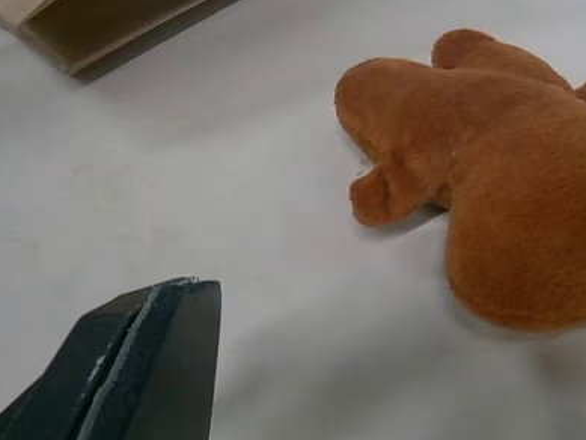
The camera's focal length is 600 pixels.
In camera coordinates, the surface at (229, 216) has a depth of 17cm.
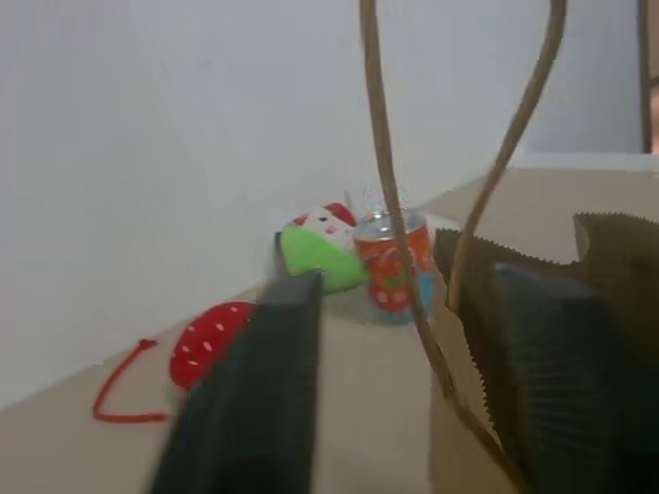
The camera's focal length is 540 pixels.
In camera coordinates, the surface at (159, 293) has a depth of 56cm.
